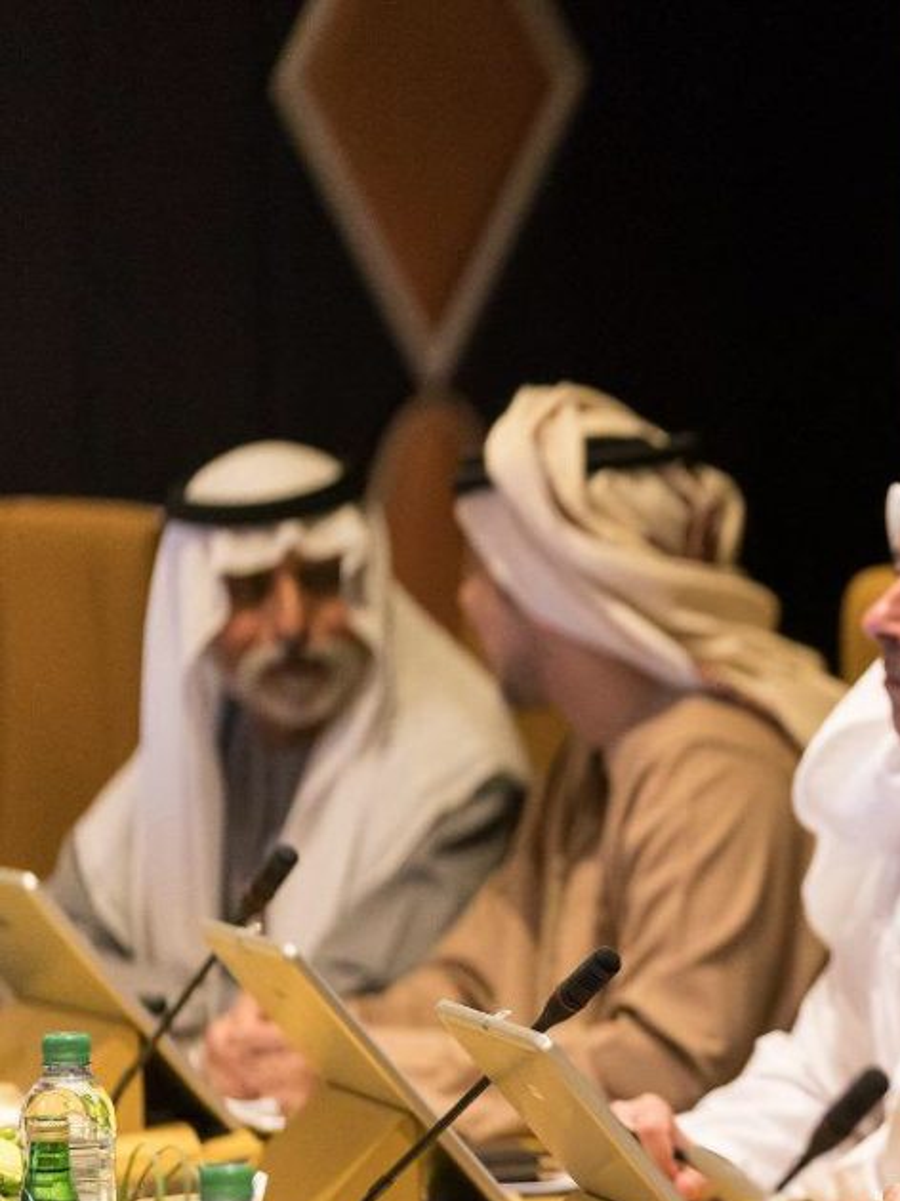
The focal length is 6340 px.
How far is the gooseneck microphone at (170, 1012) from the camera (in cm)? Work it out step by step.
Opposite edges: (292, 845), (118, 1100)
Real span parallel to the image plane ≈ 35.1 cm
Apparent span = √((292 − 118)² + (1100 − 845)²) = 309 px
Depth = focal length × real span / apparent span = 6340 × 35.1 / 309 = 720.2 cm
